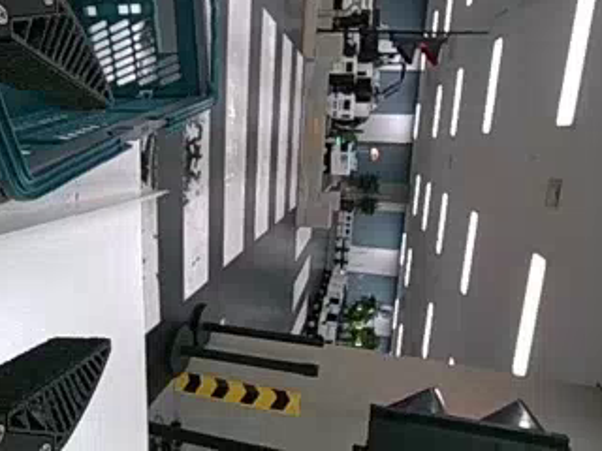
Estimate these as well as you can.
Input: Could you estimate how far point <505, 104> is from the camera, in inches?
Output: 212.2 in.
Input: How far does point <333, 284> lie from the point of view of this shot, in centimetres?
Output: 1197.7 cm.
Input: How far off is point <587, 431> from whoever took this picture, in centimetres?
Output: 239.3 cm.
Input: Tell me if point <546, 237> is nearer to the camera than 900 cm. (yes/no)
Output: Yes.
